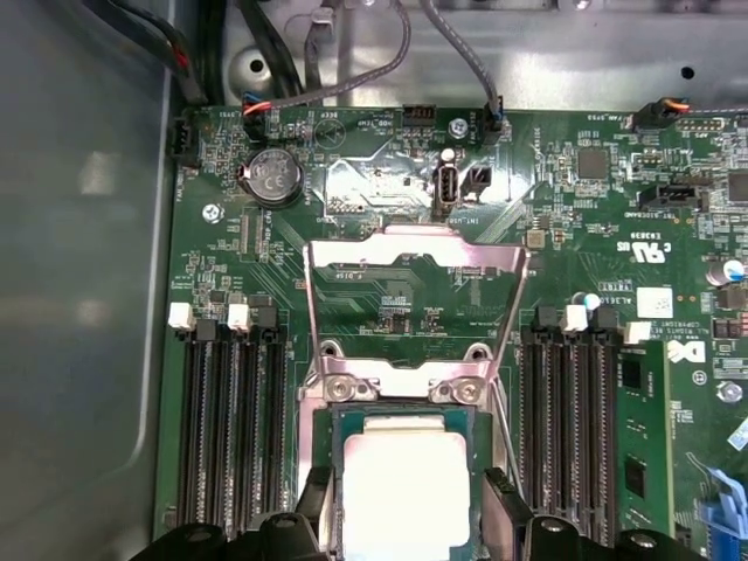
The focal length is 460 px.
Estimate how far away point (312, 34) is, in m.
0.203
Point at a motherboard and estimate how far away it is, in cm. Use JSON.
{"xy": [410, 281], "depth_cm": 17.6}
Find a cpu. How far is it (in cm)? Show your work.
Position in the image: (403, 490)
Edge pixels: (343, 487), (469, 487)
Apparent size = 469 - 343 = 126 px
Physical size ≈ 4.2 cm
Depth = focal length × physical size / apparent size = 460 × 4.2 / 126 = 15.3 cm
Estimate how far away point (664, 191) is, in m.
0.167
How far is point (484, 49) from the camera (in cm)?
19.8
